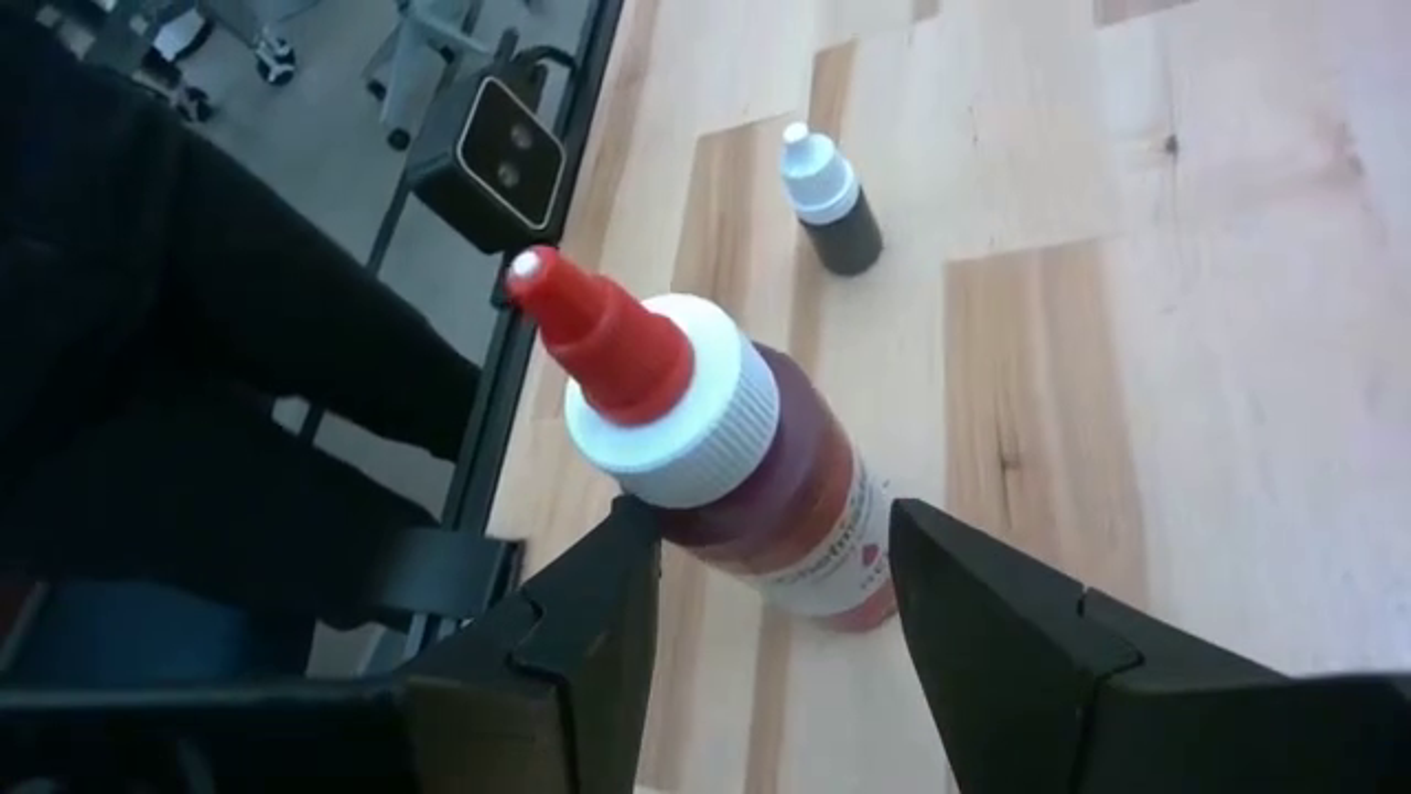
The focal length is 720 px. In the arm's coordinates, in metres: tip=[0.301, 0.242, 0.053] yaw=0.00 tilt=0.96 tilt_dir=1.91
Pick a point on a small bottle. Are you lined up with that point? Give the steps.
Small bottle: at (697, 417)
Spot straight below the gripper: (778, 527)
Gap right in the picture: about -0.001 m
Gap up in the picture: about 0.006 m
Picture right, in the arm's axes = (cos(yaw), sin(yaw)) = (cos(0.00), sin(0.00)) = (1.000, 0.000)
Picture up, in the arm's axes = (-sin(yaw), cos(yaw)) = (0.000, 1.000)
Move = gap right * picture right + gap up * picture up = -0.001 * (1.000, 0.000) + 0.006 * (0.000, 1.000) = (-0.001, 0.006) m
Goal = tip + move = (0.301, 0.242) + (-0.001, 0.006) = (0.300, 0.248) m
Length of the move = sqrt((-0.001)^2 + 0.006^2) = 0.006 m
Lined up (within 0.02 m)? 0.006 < 0.02, so yes
